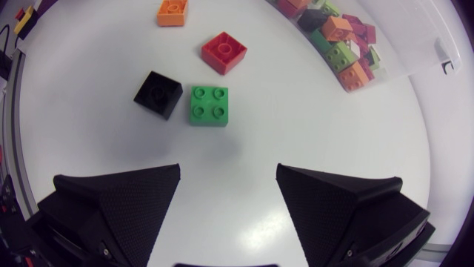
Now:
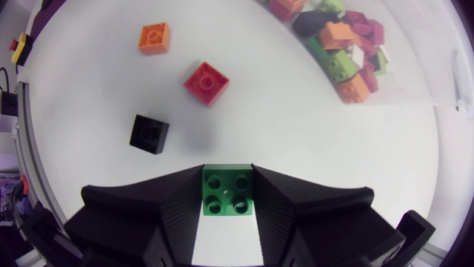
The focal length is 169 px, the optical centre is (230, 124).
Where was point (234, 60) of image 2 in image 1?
[247, 41]
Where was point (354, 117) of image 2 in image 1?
[354, 105]
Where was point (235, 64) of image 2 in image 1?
[248, 44]
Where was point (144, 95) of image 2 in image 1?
[155, 60]
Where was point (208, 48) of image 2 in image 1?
[224, 28]
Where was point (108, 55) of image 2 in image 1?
[120, 25]
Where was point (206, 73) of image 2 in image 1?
[225, 40]
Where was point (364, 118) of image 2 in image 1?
[362, 108]
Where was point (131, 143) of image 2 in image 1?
[136, 99]
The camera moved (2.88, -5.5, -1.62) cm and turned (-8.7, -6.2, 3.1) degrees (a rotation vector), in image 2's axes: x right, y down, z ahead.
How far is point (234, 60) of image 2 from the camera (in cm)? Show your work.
Same point in image 1: (247, 41)
Lens distortion: too large to triangulate
Depth by eye ≈ 17.8 cm
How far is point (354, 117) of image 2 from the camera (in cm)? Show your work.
Same point in image 1: (354, 105)
Lens distortion: too large to triangulate
Depth by eye ≈ 18.2 cm
